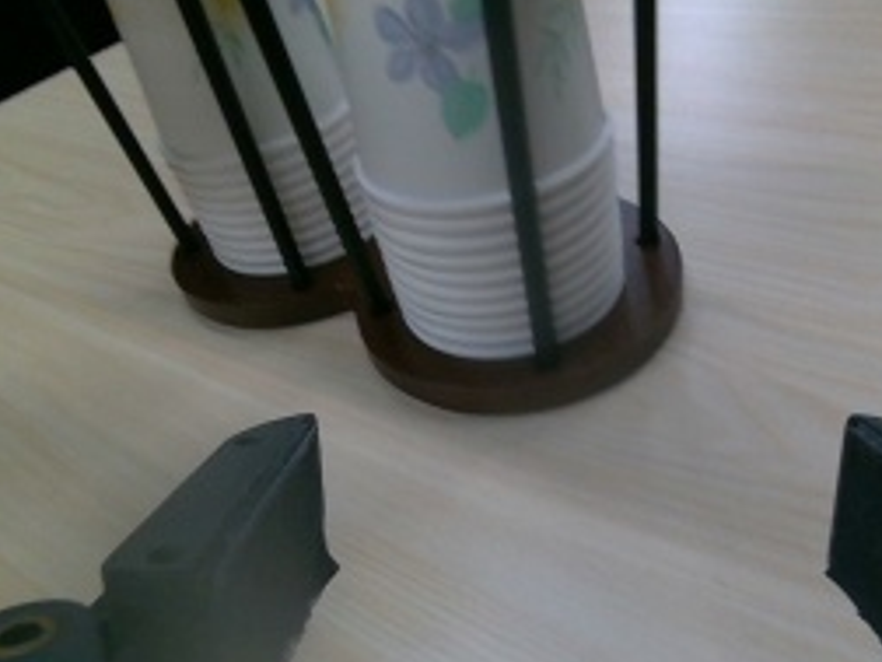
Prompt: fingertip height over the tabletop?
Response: 7.3 centimetres

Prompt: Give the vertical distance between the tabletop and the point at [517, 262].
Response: 4.5 centimetres

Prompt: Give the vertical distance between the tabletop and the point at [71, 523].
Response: 0.0 centimetres

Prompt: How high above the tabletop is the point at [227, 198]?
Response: 4.3 centimetres

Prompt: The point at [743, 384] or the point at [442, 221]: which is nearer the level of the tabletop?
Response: the point at [743, 384]

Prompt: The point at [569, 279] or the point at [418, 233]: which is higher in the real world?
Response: the point at [418, 233]

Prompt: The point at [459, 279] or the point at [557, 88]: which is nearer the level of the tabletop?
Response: the point at [459, 279]

